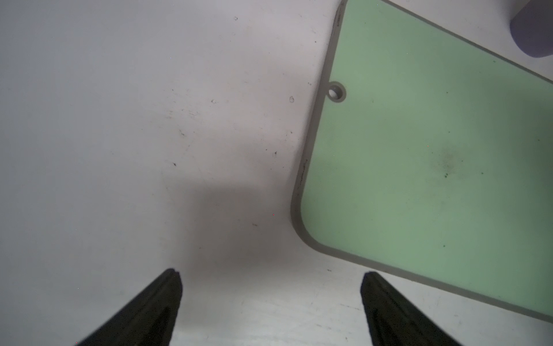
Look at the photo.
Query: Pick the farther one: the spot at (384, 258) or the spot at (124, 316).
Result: spot at (384, 258)
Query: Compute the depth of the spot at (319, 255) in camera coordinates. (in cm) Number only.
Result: 14.2
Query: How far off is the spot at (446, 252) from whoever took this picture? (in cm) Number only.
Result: 15.4
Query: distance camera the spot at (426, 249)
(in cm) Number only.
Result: 15.2
